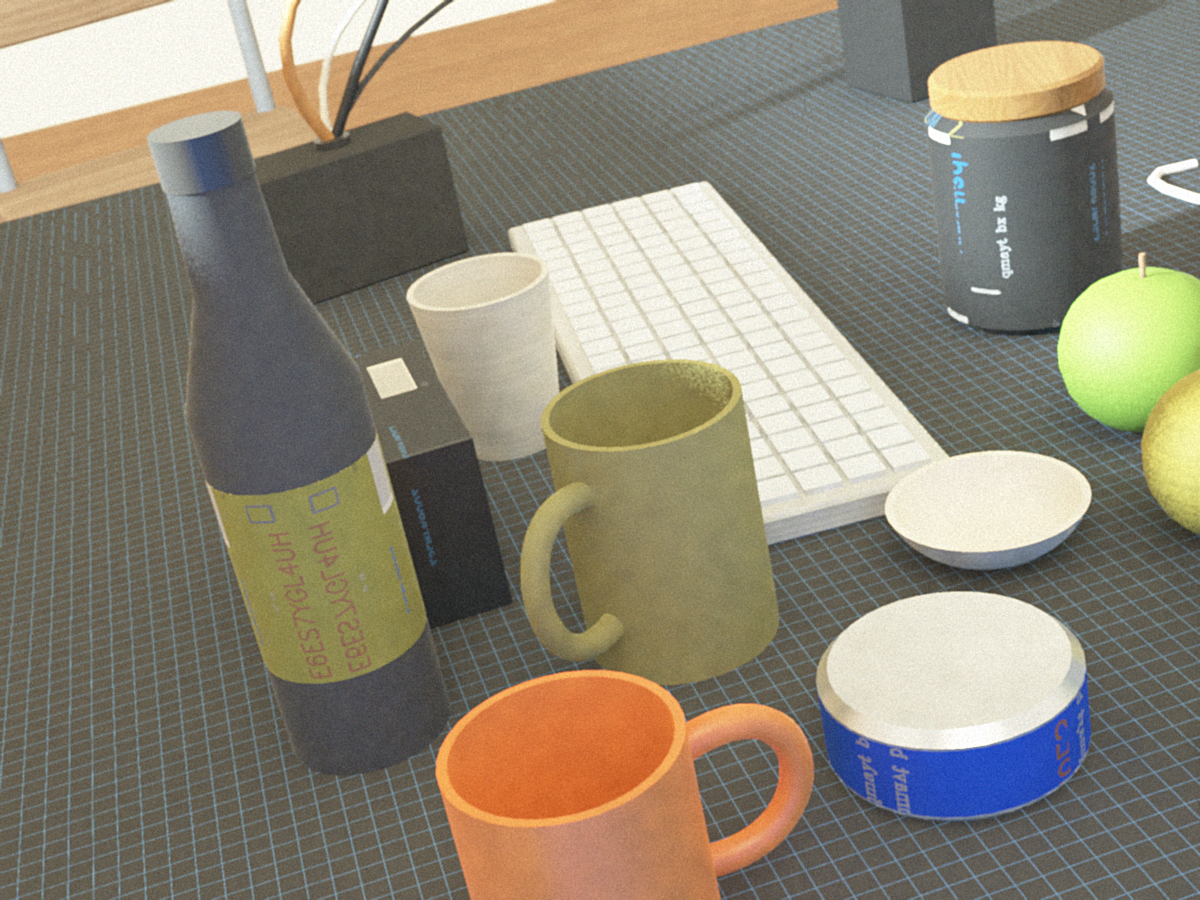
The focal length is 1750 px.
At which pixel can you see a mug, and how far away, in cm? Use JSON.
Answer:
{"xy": [590, 765], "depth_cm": 52.8}

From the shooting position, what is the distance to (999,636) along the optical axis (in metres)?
0.56

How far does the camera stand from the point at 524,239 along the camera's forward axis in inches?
41.86

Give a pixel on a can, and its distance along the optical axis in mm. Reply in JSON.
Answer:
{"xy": [955, 706], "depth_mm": 536}

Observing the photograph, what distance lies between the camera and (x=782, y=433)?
0.76m

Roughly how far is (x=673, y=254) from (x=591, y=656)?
41.0 cm

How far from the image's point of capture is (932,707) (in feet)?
1.76

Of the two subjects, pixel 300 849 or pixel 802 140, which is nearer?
pixel 300 849

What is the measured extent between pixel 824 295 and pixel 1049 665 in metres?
0.42

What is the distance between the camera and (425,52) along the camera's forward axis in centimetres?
476.1

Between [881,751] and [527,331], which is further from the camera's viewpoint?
[527,331]

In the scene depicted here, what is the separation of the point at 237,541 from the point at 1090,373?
350 mm

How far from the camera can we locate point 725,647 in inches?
24.91

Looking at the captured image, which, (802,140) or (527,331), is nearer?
(527,331)

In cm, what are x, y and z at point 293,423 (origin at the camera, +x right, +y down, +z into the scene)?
(-9.9, -0.9, 56.4)

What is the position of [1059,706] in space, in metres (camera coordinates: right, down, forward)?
(0.139, 0.078, 0.531)

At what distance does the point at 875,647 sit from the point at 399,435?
0.710 ft

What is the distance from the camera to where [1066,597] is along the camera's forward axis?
2.098 feet

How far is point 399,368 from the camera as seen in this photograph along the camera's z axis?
2.458ft
